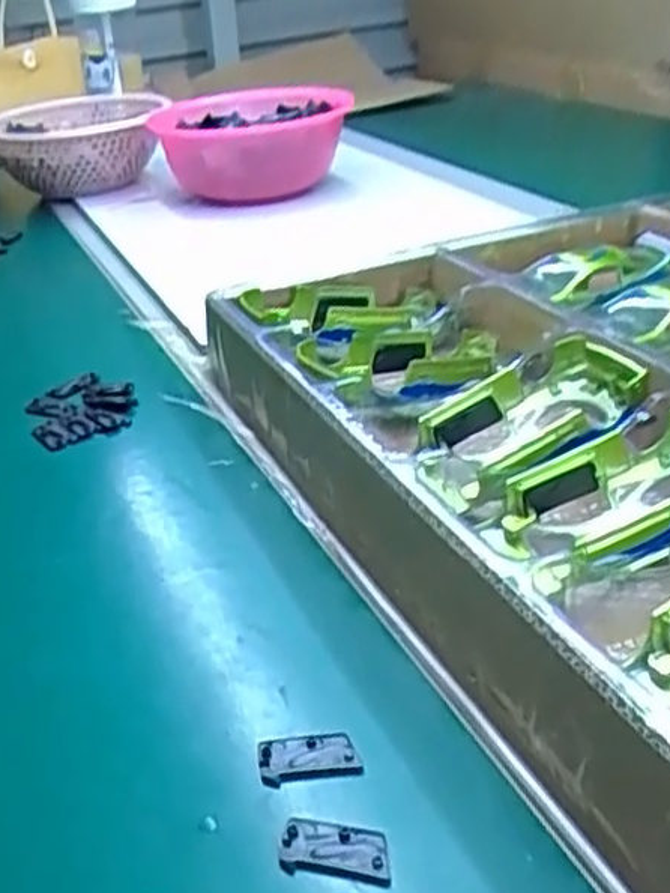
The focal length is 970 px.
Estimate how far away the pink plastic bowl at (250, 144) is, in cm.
90.4
